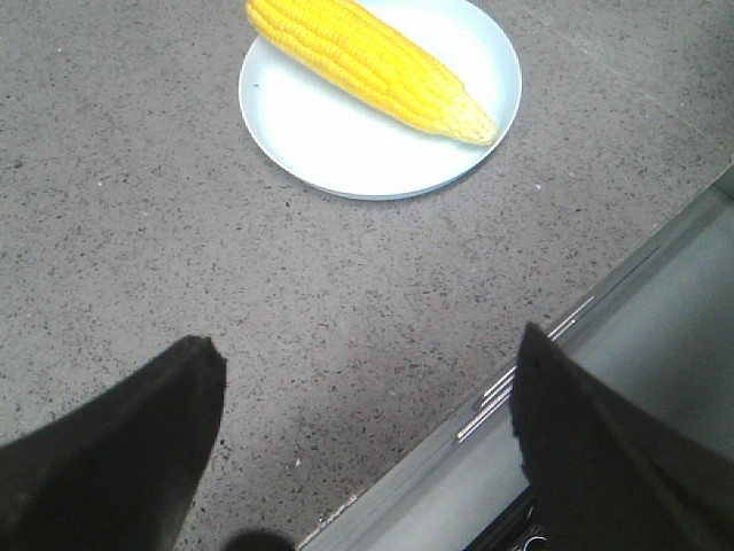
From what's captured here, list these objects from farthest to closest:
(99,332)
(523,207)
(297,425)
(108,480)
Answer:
(523,207) → (99,332) → (297,425) → (108,480)

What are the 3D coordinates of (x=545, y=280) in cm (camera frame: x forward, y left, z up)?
(31.9, -10.0, -1.7)

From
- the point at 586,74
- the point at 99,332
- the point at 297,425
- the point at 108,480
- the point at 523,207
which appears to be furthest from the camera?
the point at 586,74

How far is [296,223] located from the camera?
1.123 ft

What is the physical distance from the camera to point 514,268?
12.74 inches

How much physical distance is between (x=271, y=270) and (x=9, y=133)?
0.213 metres

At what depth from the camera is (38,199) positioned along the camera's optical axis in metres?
0.357

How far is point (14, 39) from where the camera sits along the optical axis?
42.5 cm

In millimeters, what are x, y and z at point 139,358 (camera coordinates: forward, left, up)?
(308, 124, -59)

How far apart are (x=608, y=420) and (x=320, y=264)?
0.837ft

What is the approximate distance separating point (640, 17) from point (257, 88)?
27.9 centimetres

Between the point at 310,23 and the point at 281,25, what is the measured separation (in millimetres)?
21

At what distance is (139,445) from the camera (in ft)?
0.274

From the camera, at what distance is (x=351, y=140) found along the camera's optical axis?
14.35 inches

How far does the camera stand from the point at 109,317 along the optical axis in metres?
0.319

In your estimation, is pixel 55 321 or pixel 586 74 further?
pixel 586 74

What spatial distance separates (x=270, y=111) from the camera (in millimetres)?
372

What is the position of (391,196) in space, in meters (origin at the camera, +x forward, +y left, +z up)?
(0.336, -0.014, 0.032)

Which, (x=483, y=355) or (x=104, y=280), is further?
(x=104, y=280)

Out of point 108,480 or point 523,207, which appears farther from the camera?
point 523,207

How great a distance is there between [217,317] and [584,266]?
8.27 inches

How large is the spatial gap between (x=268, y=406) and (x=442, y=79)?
21.0 cm

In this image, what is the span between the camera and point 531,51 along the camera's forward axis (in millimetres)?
400
